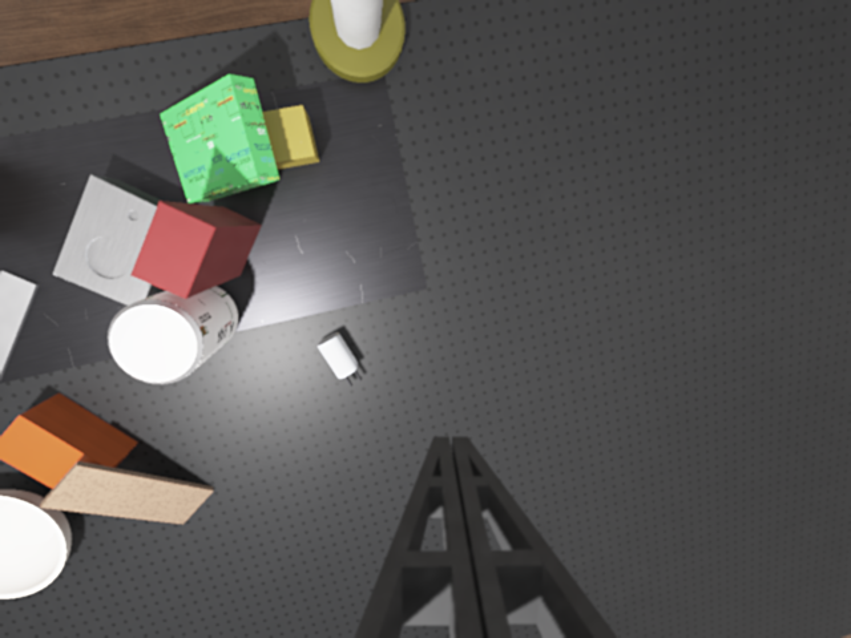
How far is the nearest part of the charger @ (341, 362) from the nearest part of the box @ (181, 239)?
Roughly 0.110 m

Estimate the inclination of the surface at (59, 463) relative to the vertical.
Roughly 90°

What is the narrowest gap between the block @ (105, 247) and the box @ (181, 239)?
Roughly 0.020 m

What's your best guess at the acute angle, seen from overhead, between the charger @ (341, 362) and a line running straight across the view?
Roughly 61°

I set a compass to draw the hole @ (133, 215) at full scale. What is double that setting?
Roughly 0.010 m

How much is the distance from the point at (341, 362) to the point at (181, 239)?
Roughly 0.206 m

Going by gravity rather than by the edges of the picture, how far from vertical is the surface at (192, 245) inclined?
Roughly 90°

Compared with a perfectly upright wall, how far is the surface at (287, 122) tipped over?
Roughly 90°

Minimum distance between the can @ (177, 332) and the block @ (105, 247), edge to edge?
Roughly 0.006 m

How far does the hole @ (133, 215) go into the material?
Roughly 0.003 m

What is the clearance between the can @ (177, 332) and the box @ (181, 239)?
Roughly 0.021 m

